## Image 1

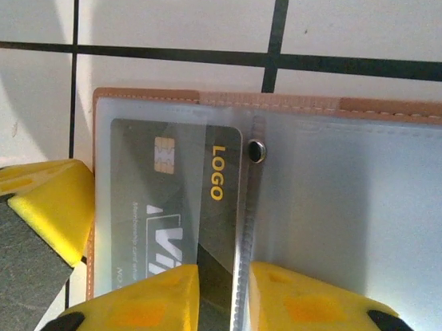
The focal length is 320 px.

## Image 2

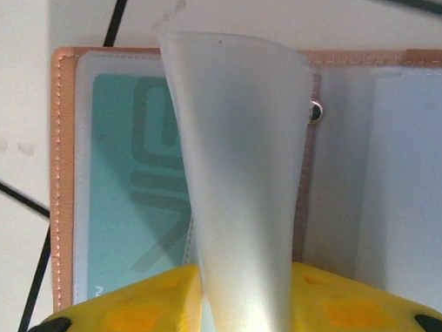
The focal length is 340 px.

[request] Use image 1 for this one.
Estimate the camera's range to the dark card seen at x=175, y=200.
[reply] 107 mm.
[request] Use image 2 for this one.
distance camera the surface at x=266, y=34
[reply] 94 mm.
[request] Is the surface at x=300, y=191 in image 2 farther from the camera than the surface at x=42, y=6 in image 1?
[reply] No.
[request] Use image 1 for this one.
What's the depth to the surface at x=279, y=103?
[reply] 87 mm.
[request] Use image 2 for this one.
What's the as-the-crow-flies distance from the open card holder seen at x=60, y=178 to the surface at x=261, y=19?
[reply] 83 mm.
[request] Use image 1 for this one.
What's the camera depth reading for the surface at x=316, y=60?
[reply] 81 mm.
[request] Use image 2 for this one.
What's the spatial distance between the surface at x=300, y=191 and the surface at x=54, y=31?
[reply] 98 mm.
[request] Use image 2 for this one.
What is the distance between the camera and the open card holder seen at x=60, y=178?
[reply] 118 mm.
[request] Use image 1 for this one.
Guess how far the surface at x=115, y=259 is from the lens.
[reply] 129 mm.
